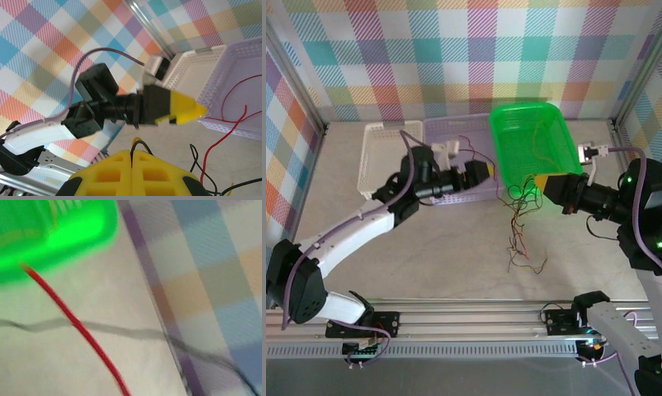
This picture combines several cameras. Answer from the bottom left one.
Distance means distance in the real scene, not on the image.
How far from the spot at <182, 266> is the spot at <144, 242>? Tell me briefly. Best guess: 100mm.
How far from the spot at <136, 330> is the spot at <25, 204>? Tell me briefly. Best guess: 269mm.
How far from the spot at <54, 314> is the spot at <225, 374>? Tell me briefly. Best guess: 427mm.
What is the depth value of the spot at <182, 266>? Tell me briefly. 707mm from the camera.
